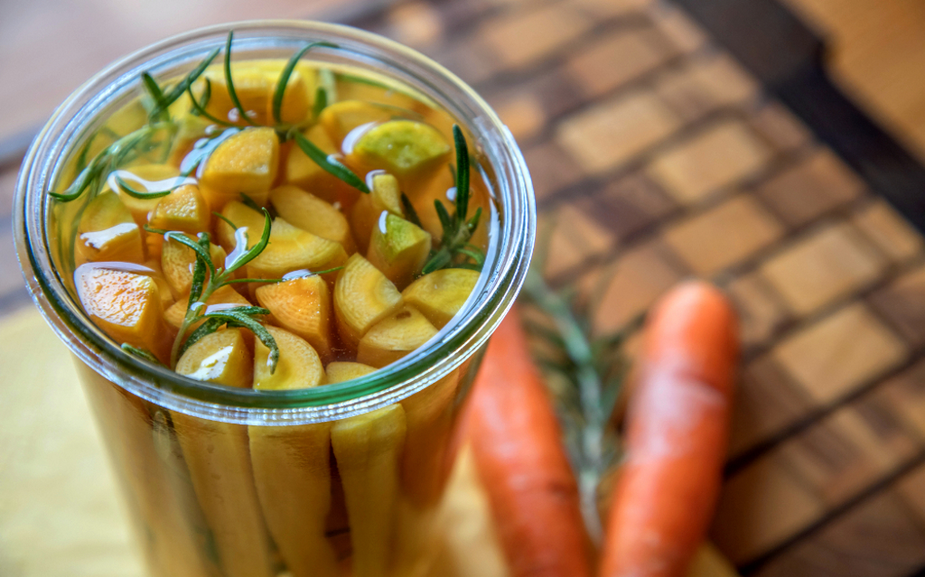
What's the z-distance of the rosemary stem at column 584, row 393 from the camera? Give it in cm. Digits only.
38.1

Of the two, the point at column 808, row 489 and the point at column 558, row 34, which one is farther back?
point at column 558, row 34

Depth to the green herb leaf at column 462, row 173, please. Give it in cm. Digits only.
25.9

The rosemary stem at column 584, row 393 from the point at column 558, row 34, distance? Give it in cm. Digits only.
13.8

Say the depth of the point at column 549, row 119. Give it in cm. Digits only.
43.1

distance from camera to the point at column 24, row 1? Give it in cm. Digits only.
43.8

